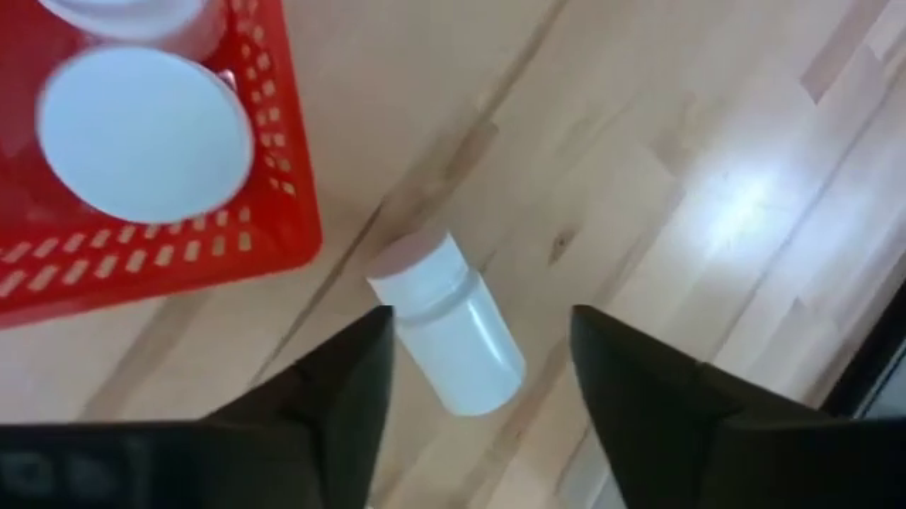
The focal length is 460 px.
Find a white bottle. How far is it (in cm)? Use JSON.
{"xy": [455, 334], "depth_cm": 16.8}
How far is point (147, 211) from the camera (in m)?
0.094
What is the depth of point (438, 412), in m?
0.219
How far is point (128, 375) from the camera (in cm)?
16.6
